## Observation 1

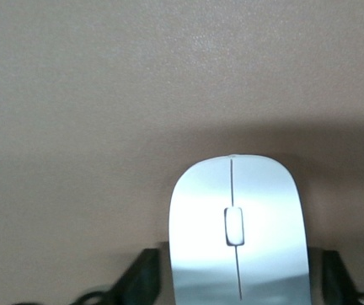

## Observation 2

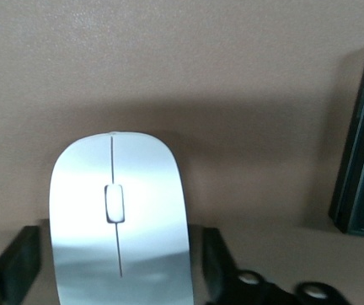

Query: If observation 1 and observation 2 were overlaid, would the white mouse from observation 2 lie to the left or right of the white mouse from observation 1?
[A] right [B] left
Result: B
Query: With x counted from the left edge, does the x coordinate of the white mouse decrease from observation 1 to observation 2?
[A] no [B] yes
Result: B
